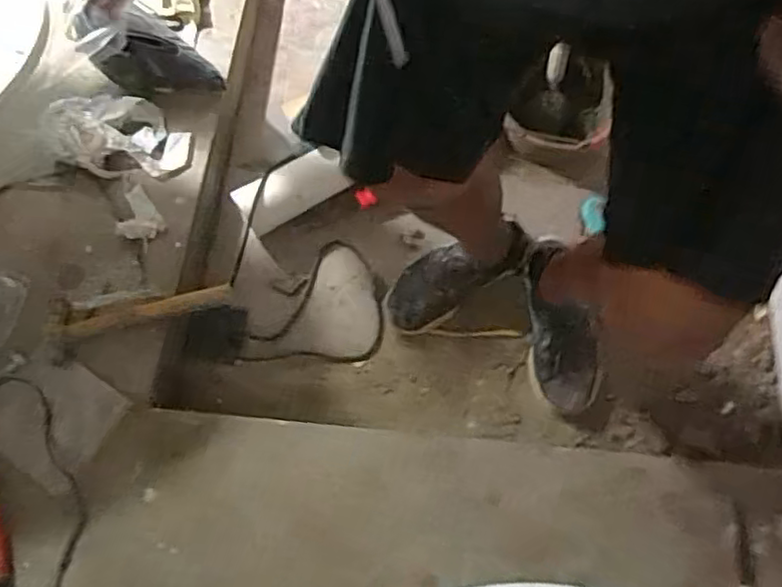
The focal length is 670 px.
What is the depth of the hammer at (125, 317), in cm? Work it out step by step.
Edge pixels: (55, 340), (228, 284)
Real size across the view ≈ 30.2 cm
Size in pixels = √((228 − 55)² + (340 − 284)²) = 182 px
Depth = focal length × real size ÷ size in pixels = 670 × 30.2 ÷ 182 = 111.2 cm
